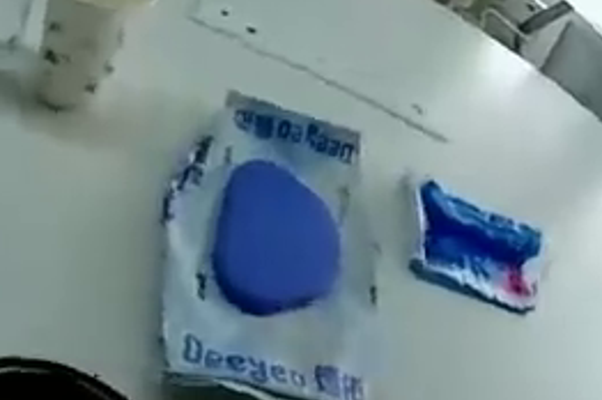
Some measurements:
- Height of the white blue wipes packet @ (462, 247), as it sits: 29 millimeters
